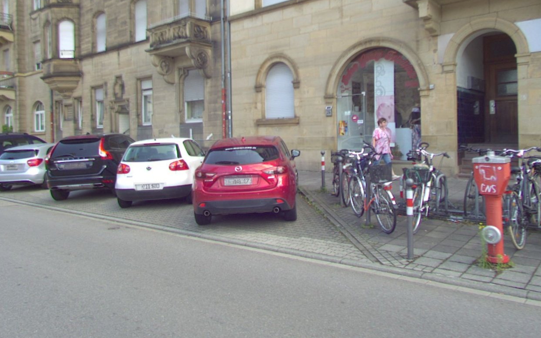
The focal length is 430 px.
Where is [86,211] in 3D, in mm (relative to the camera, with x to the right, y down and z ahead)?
(-4133, 918, 9854)

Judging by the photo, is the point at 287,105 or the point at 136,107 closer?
the point at 287,105

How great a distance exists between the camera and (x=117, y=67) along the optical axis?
67.3 feet

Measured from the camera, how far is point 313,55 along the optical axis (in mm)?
13211

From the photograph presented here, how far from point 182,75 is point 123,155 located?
8.71 meters

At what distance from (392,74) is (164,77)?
9539mm

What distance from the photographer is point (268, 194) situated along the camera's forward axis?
686 cm

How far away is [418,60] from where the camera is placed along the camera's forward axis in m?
11.1

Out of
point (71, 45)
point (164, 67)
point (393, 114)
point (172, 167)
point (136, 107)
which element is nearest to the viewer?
point (172, 167)

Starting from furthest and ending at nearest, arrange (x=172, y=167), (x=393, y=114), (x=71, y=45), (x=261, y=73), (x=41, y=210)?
(x=71, y=45), (x=261, y=73), (x=393, y=114), (x=41, y=210), (x=172, y=167)

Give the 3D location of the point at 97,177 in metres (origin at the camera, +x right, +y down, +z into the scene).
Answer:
(-4.24, 0.18, 10.66)

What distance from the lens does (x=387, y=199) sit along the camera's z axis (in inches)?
237

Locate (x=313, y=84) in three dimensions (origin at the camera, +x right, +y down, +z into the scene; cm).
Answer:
(134, -253, 1326)

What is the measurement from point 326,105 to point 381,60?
205 centimetres

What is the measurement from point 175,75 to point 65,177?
8.13 meters

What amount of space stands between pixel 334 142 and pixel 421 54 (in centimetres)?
350

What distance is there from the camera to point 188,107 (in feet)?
59.4

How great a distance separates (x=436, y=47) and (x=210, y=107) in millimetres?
8571

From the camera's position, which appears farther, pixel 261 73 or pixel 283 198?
pixel 261 73

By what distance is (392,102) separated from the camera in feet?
39.5

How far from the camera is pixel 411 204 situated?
6.18 meters

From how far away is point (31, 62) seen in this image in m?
26.9

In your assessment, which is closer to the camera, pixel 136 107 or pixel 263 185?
pixel 263 185
